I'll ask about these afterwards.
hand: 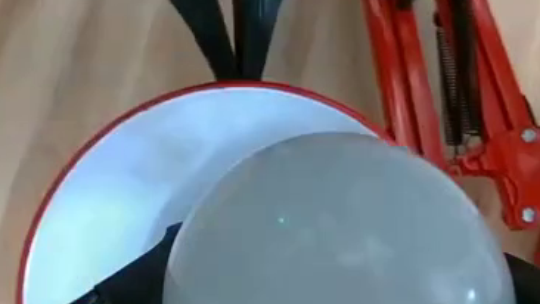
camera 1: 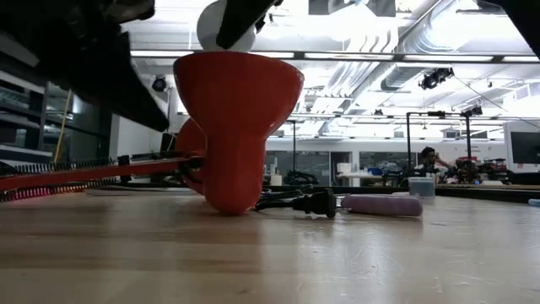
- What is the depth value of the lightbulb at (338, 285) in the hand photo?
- 6.6 cm
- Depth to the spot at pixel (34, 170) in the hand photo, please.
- 24.6 cm
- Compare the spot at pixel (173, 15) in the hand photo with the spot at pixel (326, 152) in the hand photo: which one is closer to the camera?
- The spot at pixel (326, 152) in the hand photo
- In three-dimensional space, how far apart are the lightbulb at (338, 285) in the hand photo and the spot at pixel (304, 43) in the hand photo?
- 21.9 cm
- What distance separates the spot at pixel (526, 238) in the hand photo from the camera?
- 28.0 cm
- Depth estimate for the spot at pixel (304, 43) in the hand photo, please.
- 27.0 cm
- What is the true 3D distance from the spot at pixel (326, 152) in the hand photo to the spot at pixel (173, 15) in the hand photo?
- 20.9 cm
